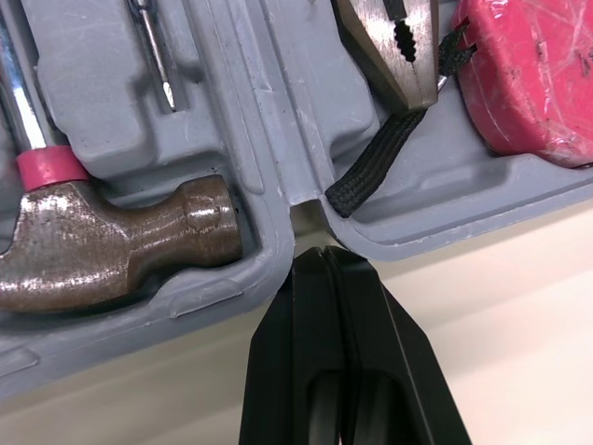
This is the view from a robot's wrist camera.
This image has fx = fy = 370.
### In this image, is the hammer near (117, 244) over 150 millimetres away from the camera?
no

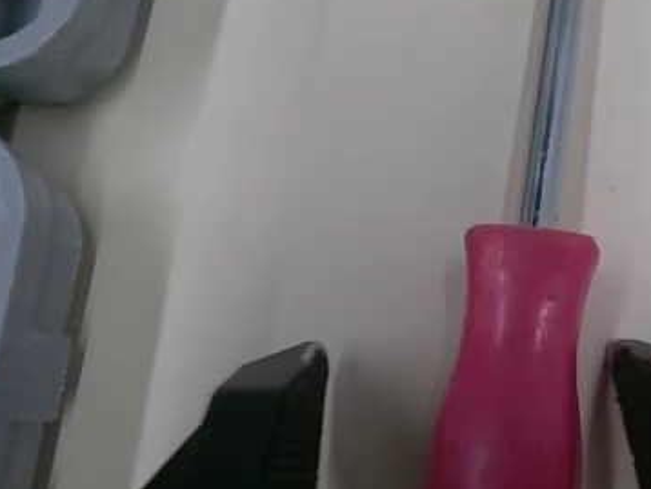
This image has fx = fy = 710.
### In this image, is the red-handled screwdriver near (499, 460) over 50 millimetres away from the camera?
yes

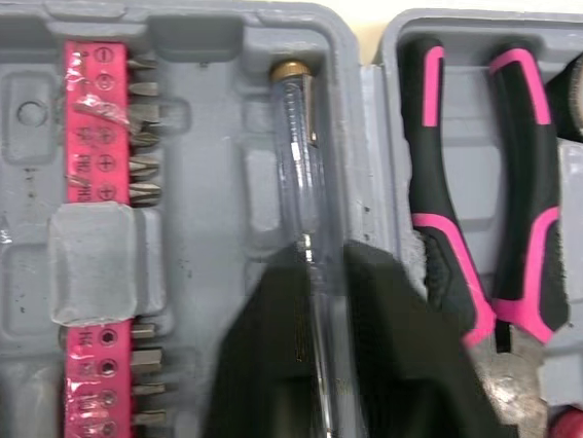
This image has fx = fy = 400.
### In this image, is point (228, 344) over 200 millimetres away from the camera?
no

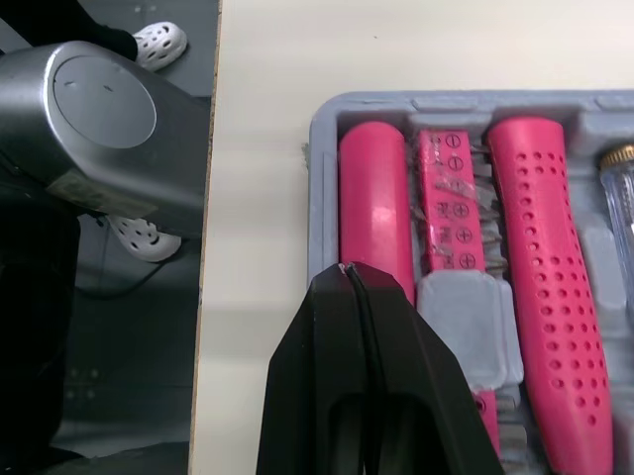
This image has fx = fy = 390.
### In this image, is point (324, 353) over 30 millimetres away from the camera?
yes

